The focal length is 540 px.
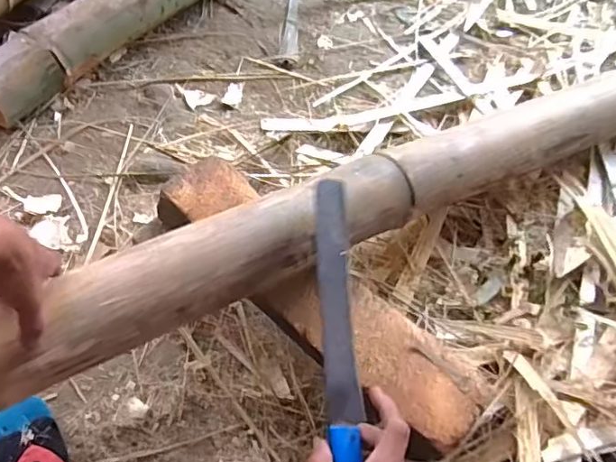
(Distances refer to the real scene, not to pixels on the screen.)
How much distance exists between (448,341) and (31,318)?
0.520 meters

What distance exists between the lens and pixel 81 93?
0.872 metres

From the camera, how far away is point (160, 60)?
0.953 m

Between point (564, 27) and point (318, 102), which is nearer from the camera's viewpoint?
point (318, 102)

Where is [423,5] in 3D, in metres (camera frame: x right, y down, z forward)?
(0.227, -0.470, 1.173)

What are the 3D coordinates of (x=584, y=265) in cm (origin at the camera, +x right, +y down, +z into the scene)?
(36.9, 4.4, 85.5)

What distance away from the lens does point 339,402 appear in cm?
53.4

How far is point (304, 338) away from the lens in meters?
0.672

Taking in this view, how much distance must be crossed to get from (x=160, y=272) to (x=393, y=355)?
296mm

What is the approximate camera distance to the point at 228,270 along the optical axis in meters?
0.557

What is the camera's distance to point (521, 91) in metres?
1.093

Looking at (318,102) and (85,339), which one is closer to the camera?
(85,339)

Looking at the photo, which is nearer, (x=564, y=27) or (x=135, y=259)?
(x=135, y=259)

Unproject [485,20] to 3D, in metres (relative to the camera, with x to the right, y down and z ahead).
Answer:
(0.350, -0.437, 1.191)

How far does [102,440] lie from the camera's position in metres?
0.637

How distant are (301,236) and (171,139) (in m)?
0.365

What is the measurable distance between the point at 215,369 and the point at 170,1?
63.4cm

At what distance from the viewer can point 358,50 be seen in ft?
3.488

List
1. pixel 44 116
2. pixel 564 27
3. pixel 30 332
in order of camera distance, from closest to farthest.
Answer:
pixel 30 332 → pixel 44 116 → pixel 564 27

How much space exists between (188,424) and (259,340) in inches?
5.64

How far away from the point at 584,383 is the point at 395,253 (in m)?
0.263

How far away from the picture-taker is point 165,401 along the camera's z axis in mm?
678

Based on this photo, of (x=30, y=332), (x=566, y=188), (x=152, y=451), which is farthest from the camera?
(x=566, y=188)
